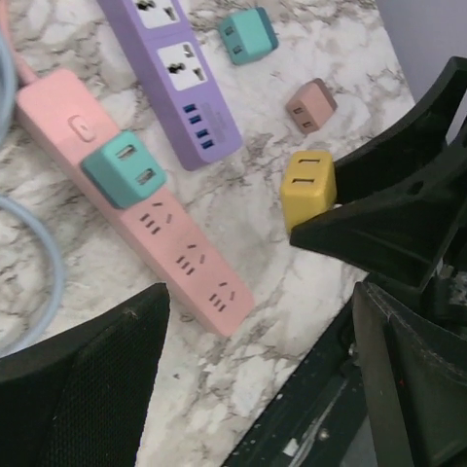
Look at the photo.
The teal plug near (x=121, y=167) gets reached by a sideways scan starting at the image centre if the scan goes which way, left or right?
Left
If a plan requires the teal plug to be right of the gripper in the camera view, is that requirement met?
No
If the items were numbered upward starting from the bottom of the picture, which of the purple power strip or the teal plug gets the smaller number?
The teal plug
